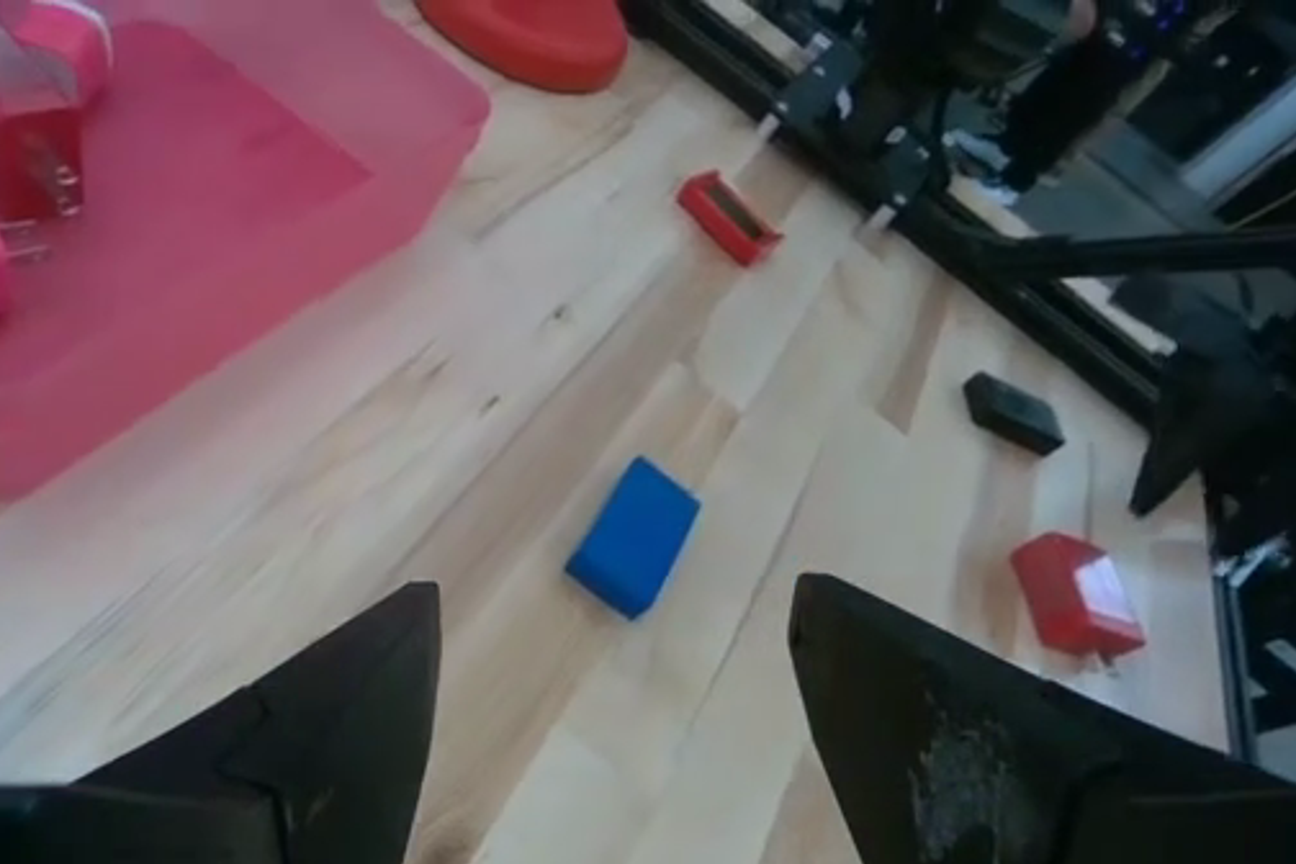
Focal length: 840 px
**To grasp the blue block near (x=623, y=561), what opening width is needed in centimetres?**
3.6 cm.

